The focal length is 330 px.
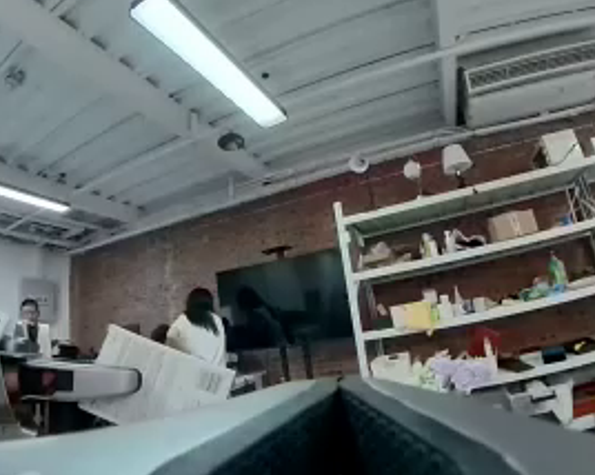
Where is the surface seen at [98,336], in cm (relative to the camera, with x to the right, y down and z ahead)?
(-275.3, 137.2, 433.4)

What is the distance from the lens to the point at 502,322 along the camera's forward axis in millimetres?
2364

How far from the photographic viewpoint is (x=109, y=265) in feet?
14.593

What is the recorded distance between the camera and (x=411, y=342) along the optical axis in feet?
8.720

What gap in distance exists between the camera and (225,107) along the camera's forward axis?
2.581m

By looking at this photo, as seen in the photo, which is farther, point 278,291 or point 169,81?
point 278,291

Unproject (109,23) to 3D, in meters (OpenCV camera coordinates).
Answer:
(-1.124, -1.211, 1.638)

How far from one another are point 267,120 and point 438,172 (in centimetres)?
162.1

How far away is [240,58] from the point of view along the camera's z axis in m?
2.083

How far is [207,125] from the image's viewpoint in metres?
2.773

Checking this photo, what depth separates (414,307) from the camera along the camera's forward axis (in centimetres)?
204.6

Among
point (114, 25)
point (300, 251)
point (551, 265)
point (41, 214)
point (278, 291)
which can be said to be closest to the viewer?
point (114, 25)

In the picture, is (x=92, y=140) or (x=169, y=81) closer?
(x=169, y=81)

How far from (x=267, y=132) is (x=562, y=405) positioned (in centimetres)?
312.7

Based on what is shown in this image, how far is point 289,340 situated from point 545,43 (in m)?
3.107

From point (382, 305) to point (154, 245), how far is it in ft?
9.481

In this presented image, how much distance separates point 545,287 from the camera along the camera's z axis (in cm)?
185.0

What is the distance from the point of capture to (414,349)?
2.641 m

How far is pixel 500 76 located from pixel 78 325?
5.898 m

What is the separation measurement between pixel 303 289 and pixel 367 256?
0.581 metres

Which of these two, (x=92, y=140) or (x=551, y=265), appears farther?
(x=92, y=140)

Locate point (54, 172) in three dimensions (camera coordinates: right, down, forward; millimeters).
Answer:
(-2551, -640, 3142)

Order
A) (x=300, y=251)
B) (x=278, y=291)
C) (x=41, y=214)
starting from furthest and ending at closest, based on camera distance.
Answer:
(x=41, y=214) > (x=300, y=251) > (x=278, y=291)
